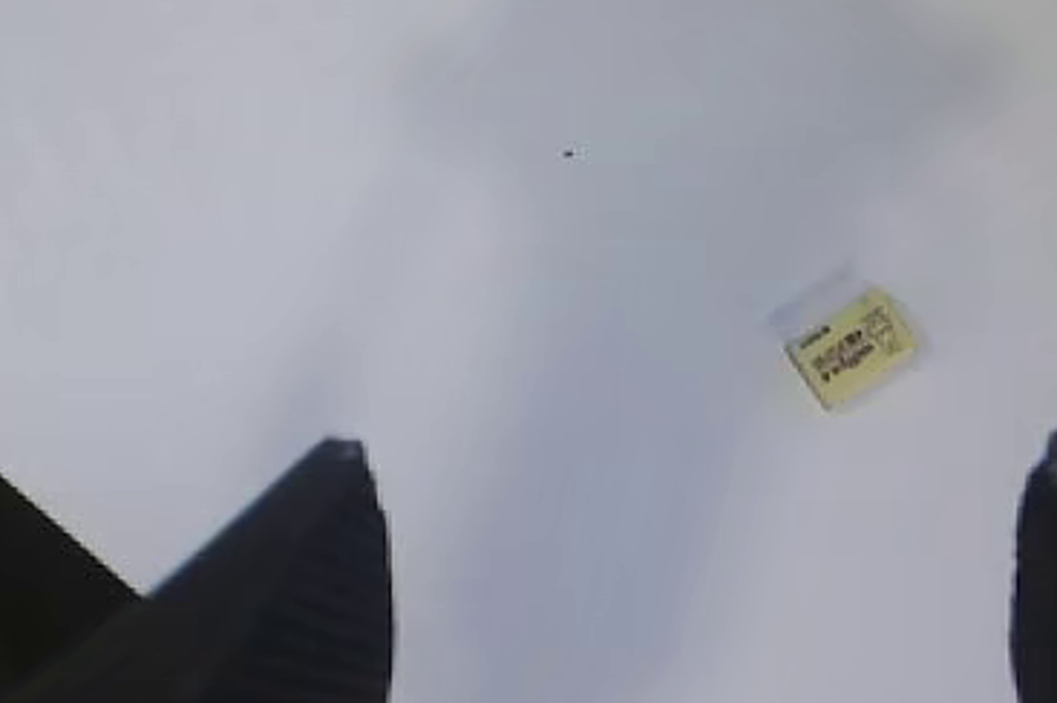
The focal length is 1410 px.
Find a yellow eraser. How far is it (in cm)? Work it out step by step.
Location: (862, 347)
Opposite edges: (807, 379), (904, 316)
Size in the image = sqrt((904 - 807)**2 + (379 - 316)**2) = 116 px
True size ~ 3.4 cm
Distance from the camera = focal length * true size / size in the image = 1410 * 3.4 / 116 = 41.3 cm
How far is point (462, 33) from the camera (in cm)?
43.3
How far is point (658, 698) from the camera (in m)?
0.396
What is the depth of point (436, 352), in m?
0.412
